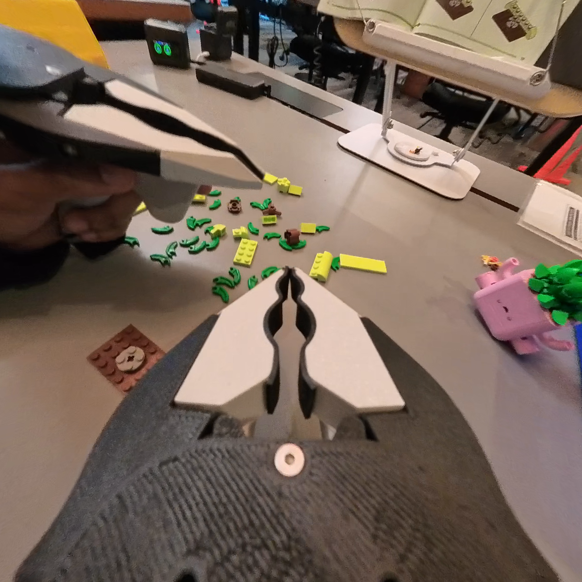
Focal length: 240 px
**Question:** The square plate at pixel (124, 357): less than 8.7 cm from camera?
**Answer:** no

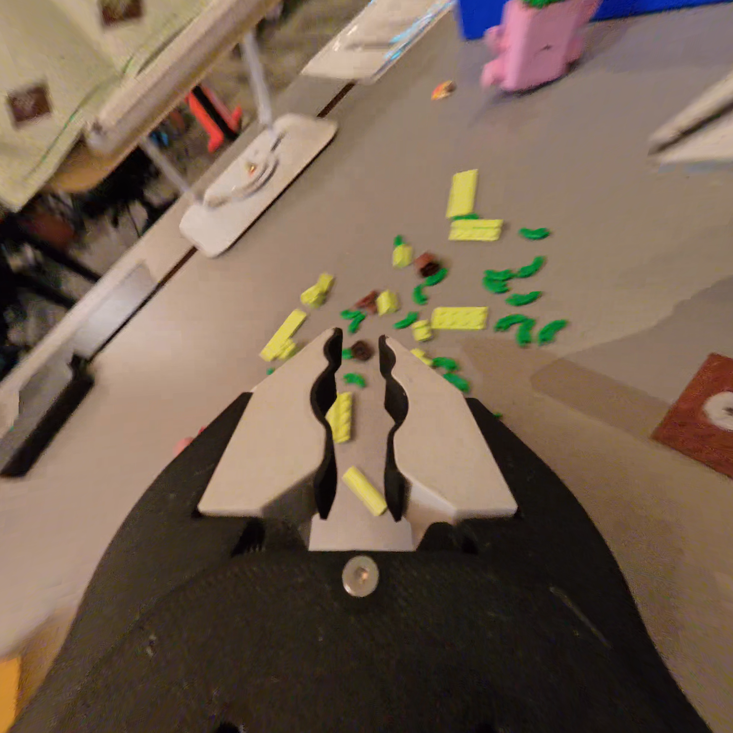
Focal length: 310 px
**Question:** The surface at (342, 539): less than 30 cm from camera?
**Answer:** yes

